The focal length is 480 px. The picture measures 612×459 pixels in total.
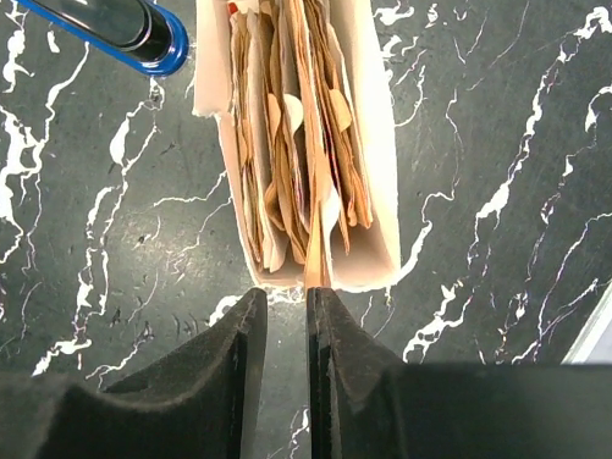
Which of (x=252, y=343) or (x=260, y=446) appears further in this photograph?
(x=260, y=446)

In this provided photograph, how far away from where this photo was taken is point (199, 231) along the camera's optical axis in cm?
30.6

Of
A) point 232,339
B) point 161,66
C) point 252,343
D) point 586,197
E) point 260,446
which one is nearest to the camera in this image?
point 232,339

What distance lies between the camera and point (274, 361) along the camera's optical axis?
0.332m

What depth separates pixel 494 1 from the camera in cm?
29.0

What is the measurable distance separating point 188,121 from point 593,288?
0.302m

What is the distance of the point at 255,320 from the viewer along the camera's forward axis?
0.129 metres

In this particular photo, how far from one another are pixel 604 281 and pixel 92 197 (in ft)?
1.161

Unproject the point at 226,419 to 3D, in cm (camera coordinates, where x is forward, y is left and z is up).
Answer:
(7.9, 1.3, -3.2)

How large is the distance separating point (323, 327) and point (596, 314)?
1.065 ft

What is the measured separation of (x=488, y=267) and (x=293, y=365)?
15.1 centimetres

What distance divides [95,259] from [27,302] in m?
0.053

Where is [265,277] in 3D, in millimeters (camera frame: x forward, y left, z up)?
(181, 15, -18)

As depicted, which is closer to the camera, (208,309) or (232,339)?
(232,339)

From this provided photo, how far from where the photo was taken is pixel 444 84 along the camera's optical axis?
0.298m

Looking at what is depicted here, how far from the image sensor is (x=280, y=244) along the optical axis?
0.599 ft

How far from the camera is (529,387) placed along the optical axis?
3.3 centimetres

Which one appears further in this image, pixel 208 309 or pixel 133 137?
pixel 208 309

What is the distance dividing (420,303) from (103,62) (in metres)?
0.251

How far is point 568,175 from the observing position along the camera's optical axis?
0.319 m

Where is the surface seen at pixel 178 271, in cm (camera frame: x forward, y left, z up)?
(31.1, 8.2, -2.7)

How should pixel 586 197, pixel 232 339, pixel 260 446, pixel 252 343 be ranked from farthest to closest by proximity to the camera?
pixel 260 446 → pixel 586 197 → pixel 252 343 → pixel 232 339

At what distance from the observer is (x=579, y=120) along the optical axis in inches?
12.25
